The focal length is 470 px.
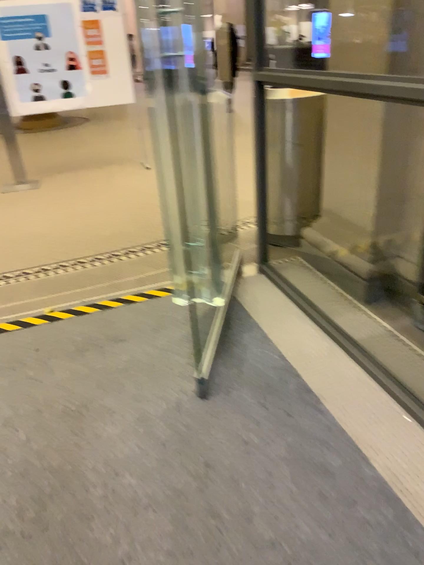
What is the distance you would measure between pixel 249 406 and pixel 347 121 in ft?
5.17

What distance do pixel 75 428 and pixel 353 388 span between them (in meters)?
1.13

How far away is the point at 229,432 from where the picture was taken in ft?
5.77

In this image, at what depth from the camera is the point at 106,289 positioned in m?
2.91

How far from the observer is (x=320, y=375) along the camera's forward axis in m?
2.02

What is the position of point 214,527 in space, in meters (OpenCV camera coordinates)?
(0.01, 0.76, 1.42)

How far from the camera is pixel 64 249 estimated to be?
11.6 feet

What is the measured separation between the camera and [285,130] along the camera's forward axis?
117 inches

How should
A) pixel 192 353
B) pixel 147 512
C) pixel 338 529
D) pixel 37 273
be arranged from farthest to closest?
pixel 37 273, pixel 192 353, pixel 147 512, pixel 338 529

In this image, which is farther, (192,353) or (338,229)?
(338,229)

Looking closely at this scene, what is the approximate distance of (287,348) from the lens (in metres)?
2.21

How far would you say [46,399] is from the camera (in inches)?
79.6

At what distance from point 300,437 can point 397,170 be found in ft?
4.69

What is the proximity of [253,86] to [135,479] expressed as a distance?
201 cm

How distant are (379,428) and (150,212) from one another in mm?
2942

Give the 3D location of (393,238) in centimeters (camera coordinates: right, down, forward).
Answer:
(97, -20, 248)

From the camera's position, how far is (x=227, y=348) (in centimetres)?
223

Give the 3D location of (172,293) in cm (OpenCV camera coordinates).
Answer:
(-23, 10, 277)

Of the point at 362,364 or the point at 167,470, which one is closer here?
the point at 167,470

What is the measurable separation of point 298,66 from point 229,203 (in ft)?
3.20

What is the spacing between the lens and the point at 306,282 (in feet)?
9.15

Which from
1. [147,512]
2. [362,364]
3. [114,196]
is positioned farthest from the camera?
[114,196]

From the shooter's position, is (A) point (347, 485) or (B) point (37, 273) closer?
(A) point (347, 485)
